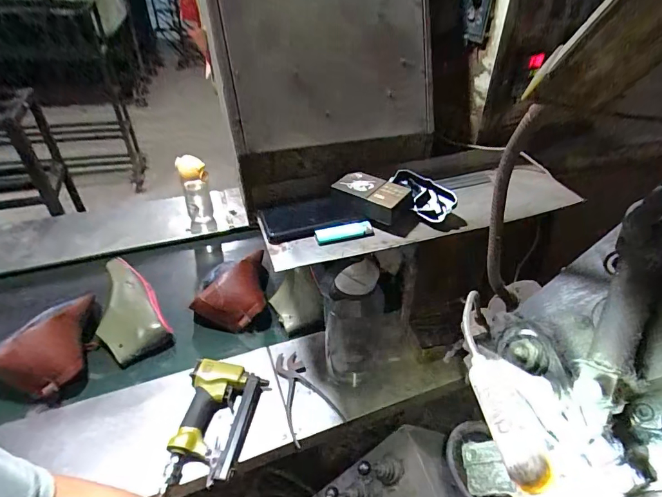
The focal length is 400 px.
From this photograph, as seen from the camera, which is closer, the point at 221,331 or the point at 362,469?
the point at 362,469

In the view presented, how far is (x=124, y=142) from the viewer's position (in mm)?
2572

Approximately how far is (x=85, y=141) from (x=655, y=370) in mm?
2883

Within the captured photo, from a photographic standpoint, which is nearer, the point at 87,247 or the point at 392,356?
the point at 392,356

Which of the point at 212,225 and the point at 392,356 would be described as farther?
the point at 212,225

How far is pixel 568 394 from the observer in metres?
0.284

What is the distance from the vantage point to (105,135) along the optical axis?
2.555 metres

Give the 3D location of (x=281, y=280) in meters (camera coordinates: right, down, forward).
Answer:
(-0.113, 0.076, 0.962)

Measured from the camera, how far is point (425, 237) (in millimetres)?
550

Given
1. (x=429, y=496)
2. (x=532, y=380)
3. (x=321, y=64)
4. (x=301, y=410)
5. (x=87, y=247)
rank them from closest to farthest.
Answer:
(x=532, y=380) → (x=321, y=64) → (x=429, y=496) → (x=301, y=410) → (x=87, y=247)

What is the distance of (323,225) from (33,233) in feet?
3.222

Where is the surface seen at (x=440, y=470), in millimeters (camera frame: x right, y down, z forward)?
(192, 387, 681)

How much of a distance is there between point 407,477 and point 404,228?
0.447m

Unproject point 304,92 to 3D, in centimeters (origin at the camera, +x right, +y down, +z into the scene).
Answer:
(-4.0, -24.2, 63.0)

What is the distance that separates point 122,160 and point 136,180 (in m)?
0.151

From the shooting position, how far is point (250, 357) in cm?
90.0

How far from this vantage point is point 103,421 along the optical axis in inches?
30.51

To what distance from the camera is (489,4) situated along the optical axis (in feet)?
1.826

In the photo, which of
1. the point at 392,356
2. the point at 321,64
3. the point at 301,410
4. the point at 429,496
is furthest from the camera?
the point at 392,356

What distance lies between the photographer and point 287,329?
951mm

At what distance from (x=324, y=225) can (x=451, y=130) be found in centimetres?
27.4

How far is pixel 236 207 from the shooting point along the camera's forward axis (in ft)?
4.451

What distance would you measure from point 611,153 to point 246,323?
0.816m
